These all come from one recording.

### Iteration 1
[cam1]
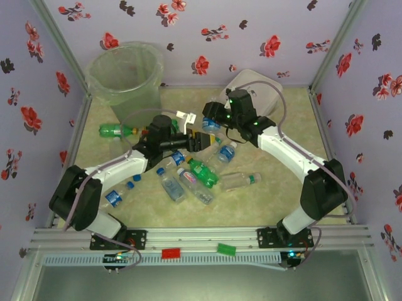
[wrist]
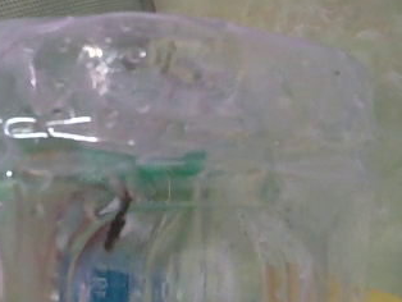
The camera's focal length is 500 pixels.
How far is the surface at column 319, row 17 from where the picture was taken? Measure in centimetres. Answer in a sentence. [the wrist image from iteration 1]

The scene depth at the surface at column 319, row 17 is 34.8 cm.


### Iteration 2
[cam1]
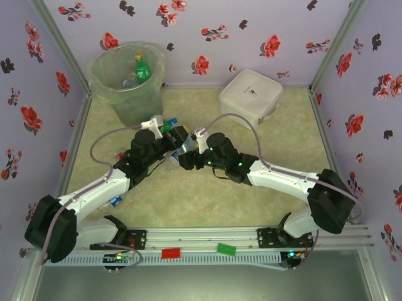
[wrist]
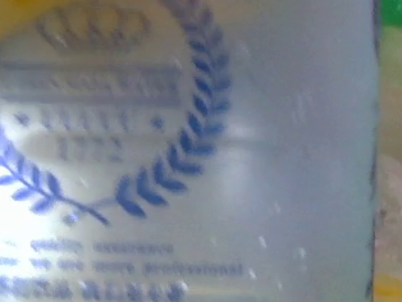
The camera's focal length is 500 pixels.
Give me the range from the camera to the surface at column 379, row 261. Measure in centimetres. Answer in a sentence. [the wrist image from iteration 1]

As far as I can tell, the surface at column 379, row 261 is 29.9 cm from the camera.

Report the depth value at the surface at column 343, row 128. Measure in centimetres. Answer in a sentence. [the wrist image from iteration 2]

The surface at column 343, row 128 is at a depth of 6.4 cm.

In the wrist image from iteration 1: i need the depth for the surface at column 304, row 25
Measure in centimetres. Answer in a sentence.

The camera sees the surface at column 304, row 25 at a depth of 35.5 cm.

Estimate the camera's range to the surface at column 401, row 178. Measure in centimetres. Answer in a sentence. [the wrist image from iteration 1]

The scene depth at the surface at column 401, row 178 is 30.1 cm.

